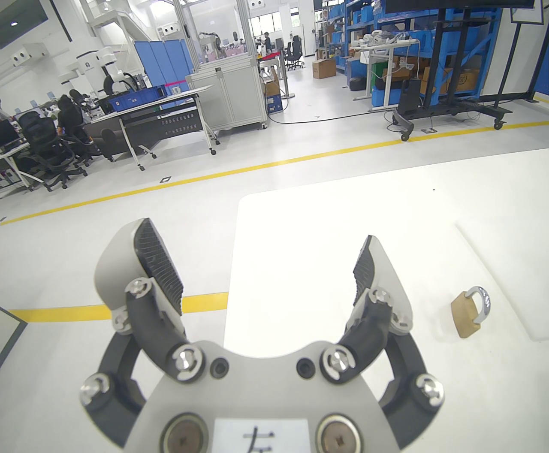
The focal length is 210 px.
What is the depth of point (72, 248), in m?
1.815
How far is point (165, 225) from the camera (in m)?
1.777
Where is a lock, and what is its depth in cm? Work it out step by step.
Position in the image: (468, 315)
Opposite edges: (462, 292), (480, 328)
Span in the image = sqrt((480 - 462)^2 + (328 - 292)^2) = 40 px
Physical span ≈ 4.1 cm
Depth = focal length * physical span / span in the image = 210 * 4.1 / 40 = 21.5 cm
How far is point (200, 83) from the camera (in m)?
2.733
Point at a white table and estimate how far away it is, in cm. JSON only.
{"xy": [342, 223], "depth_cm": 38.3}
